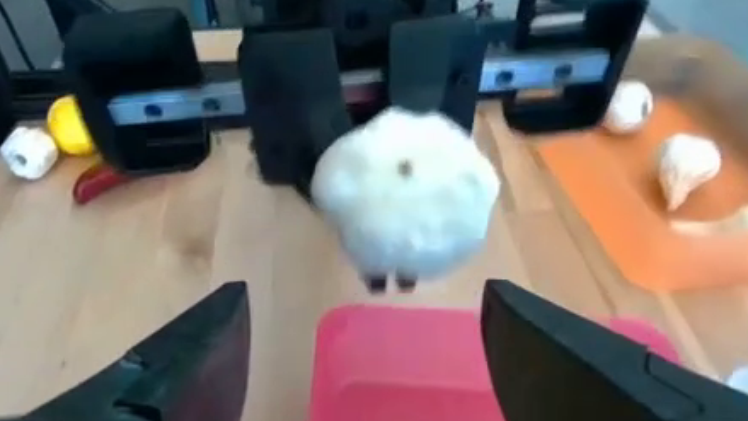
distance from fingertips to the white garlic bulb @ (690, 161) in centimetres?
44.1 cm
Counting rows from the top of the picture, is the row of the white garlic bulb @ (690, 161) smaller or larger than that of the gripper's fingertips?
smaller
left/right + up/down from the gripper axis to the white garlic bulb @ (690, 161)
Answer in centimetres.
right: 29.1 cm, down: 5.7 cm
